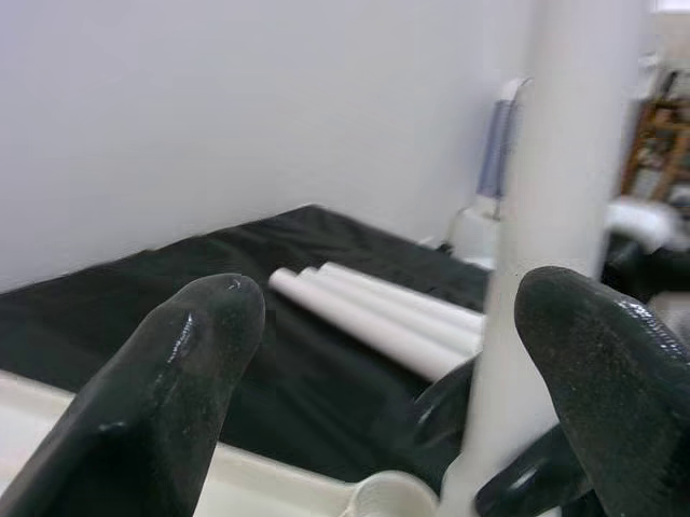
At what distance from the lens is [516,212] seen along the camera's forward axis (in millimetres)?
163

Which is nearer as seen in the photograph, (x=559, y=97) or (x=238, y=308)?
(x=238, y=308)

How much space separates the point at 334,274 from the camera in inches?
24.93

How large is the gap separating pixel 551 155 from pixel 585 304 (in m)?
0.089

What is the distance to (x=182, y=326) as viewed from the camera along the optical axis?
7.0 cm

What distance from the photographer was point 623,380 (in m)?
0.067

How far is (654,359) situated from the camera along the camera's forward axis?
0.064 m

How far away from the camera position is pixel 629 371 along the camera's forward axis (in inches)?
2.60

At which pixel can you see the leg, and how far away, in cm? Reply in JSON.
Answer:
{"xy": [550, 214], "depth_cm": 15.5}

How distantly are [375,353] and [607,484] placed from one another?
41.1 cm

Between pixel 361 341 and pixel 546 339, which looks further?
pixel 361 341

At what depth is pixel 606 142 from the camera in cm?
14.8

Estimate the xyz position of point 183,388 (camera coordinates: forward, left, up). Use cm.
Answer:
(6.5, 2.4, -2.0)

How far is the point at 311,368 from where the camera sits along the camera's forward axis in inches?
17.87

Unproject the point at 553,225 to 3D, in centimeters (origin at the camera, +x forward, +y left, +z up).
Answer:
(15.6, -7.3, 1.0)

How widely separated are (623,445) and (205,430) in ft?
0.216

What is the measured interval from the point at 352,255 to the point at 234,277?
647 millimetres

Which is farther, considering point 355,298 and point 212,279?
point 355,298
